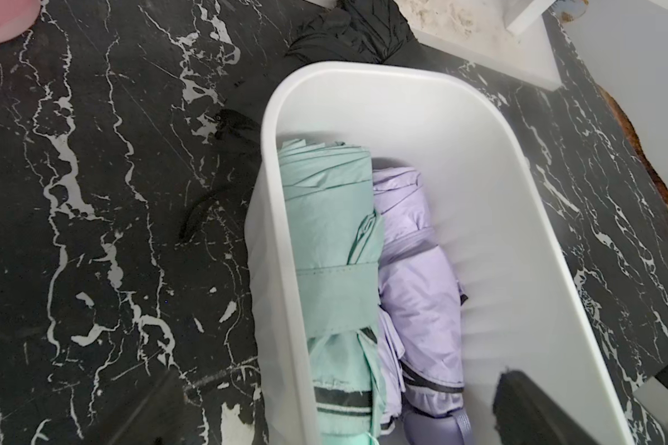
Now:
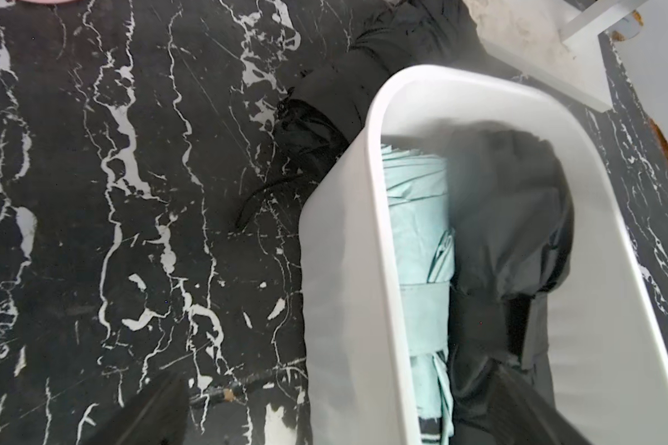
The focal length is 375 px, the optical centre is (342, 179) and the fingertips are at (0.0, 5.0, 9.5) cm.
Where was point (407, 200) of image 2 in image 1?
[322, 189]
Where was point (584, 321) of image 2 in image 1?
[514, 287]
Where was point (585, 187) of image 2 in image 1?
[502, 160]
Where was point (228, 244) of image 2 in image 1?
[176, 254]
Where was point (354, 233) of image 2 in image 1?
[266, 224]
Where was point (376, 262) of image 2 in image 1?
[274, 250]
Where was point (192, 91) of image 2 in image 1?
[132, 113]
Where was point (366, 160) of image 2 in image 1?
[263, 153]
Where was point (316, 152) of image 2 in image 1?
[251, 156]
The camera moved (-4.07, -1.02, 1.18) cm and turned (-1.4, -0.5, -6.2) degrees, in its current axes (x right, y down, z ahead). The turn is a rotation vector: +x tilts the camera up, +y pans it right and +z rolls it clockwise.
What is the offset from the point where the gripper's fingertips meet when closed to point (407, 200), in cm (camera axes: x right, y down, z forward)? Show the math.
In image 1: (322, 189)
Lens distortion: small
Without the rotation = (322, 189) rotated by (1.4, 0.5, 6.2) degrees = (325, 178)
Disparity in x = 325 - 407 = -82 px
Pixels from centre = 325 - 342 = -17 px
Depth = (focal length * move right - pixels from centre * move ahead) / disparity = (375 * (-4.07) - (-17) * 1.18) / (-82) = (-1526.25 - (-20.06)) / (-82) = -1506.19 / (-82) = 18.4 cm
Right of the camera = (x - centre x) * depth / focal length = (407 - 342) * 18.4 / 375 = 3.2 cm
Down from the camera = (y - centre y) * depth / focal length = (200 - 179) * 18.4 / 375 = 1.0 cm
Offset = (right, down, depth) - fingertips = (3.2, 1.0, 18.4) - (0.0, 5.0, 9.5) = (3.2, -4.0, 8.9) cm
Between the fingers? no
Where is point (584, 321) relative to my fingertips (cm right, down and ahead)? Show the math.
In image 1: (514, 287)
Lens distortion: small
Without the rotation = (514, 287) rotated by (1.4, 0.5, 6.2) degrees = (505, 296)
Disparity in x = 505 - 584 = -79 px
Pixels from centre = 505 - 342 = 163 px
Depth = (focal length * move right - pixels from centre * move ahead) / disparity = (375 * (-4.07) - 163 * 1.18) / (-79) = (-1526.25 - 192.34) / (-79) = -1718.59 / (-79) = 21.8 cm
Right of the camera: about 14.2 cm
Down from the camera: about 7.8 cm
Offset = (right, down, depth) - fingertips = (14.2, 7.8, 21.8) - (0.0, 5.0, 9.5) = (14.2, 2.8, 12.3) cm
Between the fingers? no
